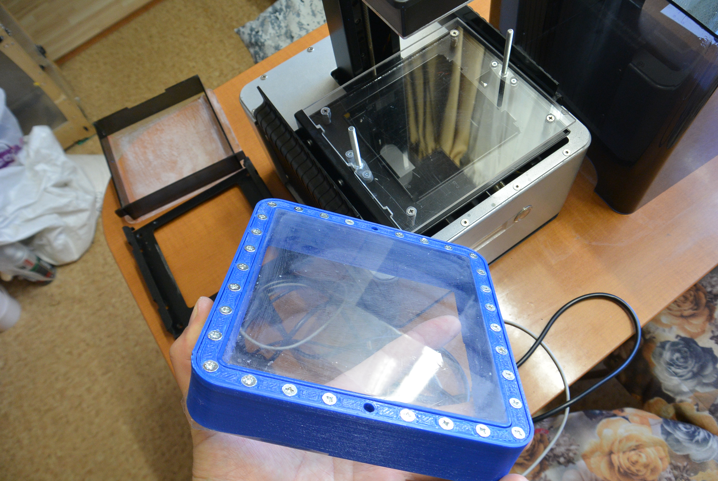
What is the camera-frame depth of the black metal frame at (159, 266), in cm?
71.1
